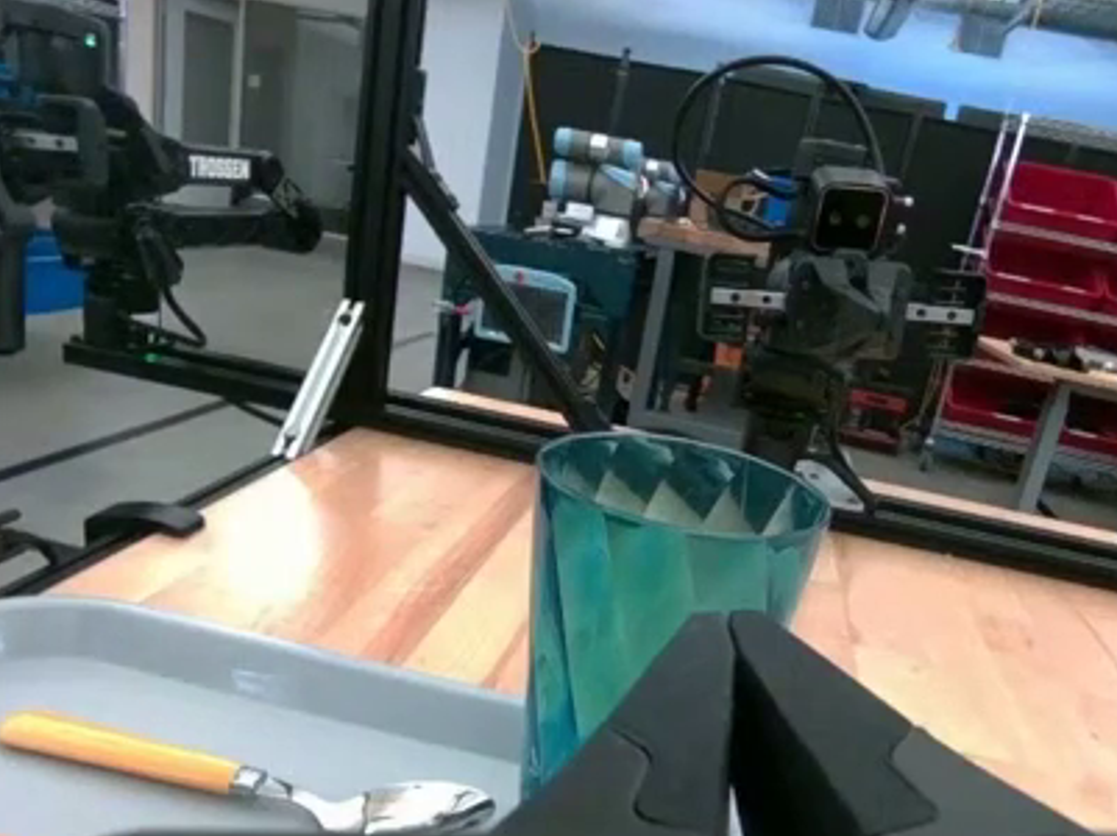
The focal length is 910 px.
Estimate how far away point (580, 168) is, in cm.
233.3
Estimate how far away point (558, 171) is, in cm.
232.7
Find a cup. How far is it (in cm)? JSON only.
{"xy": [675, 542], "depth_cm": 23.1}
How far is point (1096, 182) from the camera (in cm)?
357.3
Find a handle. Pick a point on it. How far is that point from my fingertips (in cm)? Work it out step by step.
Where the fingertips would meet: pixel (722, 647), depth ≈ 10.9 cm
Handle: pixel (45, 734), depth ≈ 33.2 cm
Forward = object depth − fingertip depth = 33.2 − 10.9 = 22.3 cm
Right of the fingertips ≈ -22.8 cm
Down from the fingertips ≈ 7.1 cm
Straight-line distance = √(forward² + right² + down²) = √(22.3² + (-22.8)² + 7.1²) = 32.7 cm
